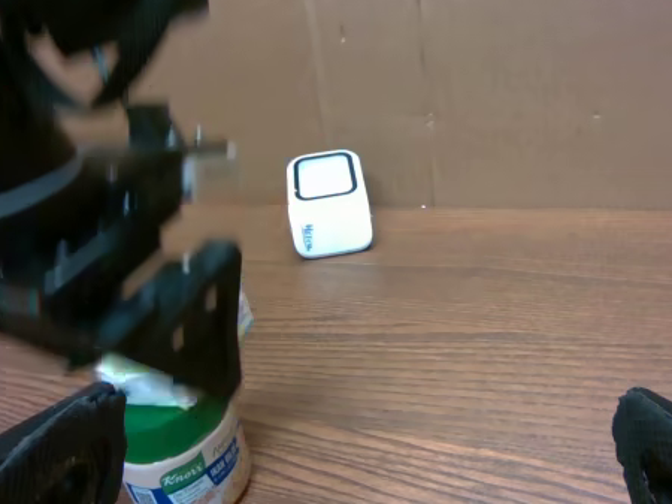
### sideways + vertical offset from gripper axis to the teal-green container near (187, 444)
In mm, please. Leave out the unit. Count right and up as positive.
-102, -131

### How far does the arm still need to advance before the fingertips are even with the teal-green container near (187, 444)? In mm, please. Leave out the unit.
108

